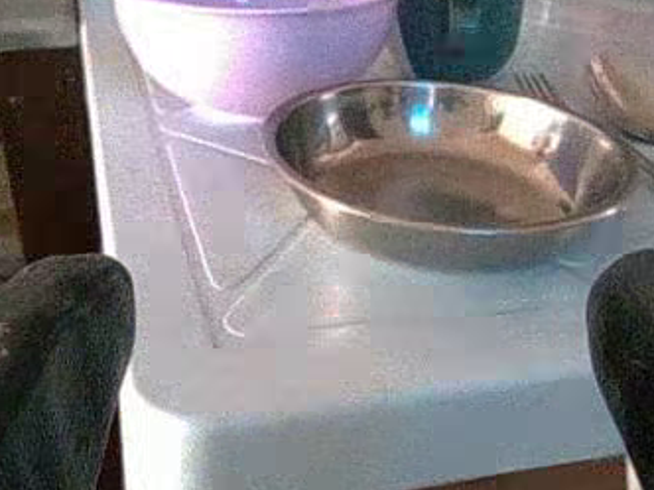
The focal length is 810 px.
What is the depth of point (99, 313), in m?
0.09
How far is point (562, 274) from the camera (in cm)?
27.9
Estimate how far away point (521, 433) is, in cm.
24.2
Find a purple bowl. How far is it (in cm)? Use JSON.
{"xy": [243, 32], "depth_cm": 33.5}
